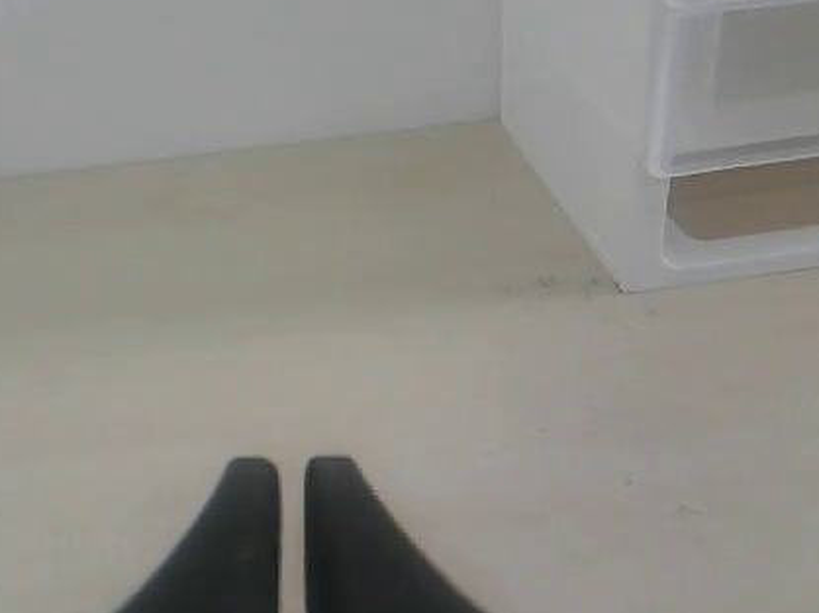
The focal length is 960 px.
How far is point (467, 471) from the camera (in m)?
0.373
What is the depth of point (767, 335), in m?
0.424
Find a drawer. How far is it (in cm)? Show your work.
Position in the image: (806, 79)
Edges: (780, 4), (795, 158)
Span in the image = √((795 - 780)² + (158 - 4)²) = 155 px
Real span ≈ 6.9 cm
Distance = focal length · real span / span in the image = 960 · 6.9 / 155 = 42.7 cm
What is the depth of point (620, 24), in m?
0.435
